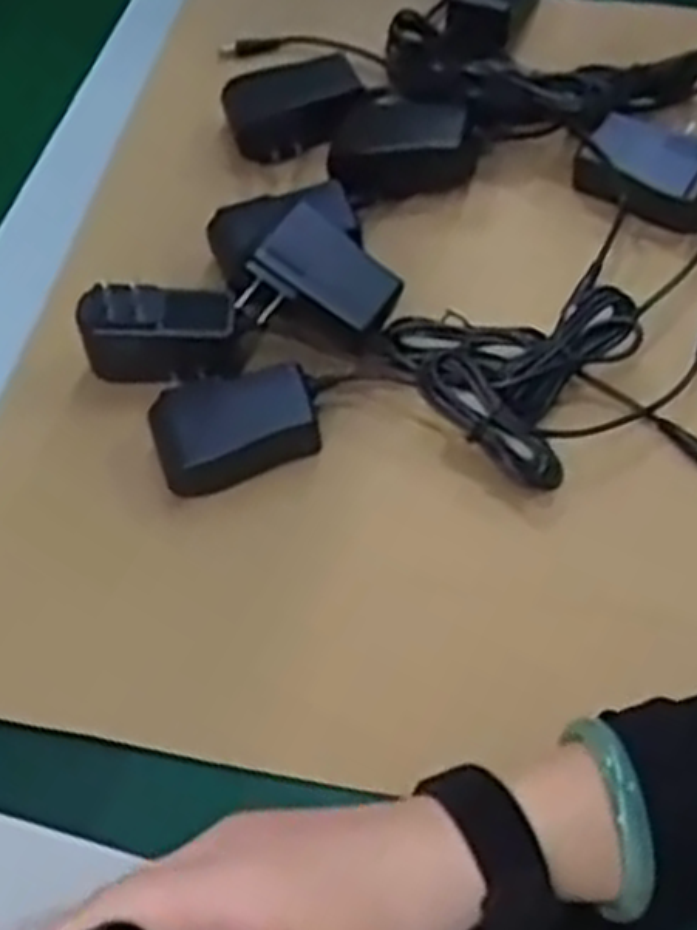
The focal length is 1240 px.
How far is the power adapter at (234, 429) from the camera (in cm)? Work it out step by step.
Edge pixels: (156, 450), (314, 405)
Real span: about 7.5 cm
Apparent span = sqrt((314 - 156)^2 + (450 - 405)^2) = 164 px
Distance from the camera = focal length * real span / apparent span = 1240 * 7.5 / 164 = 56.7 cm
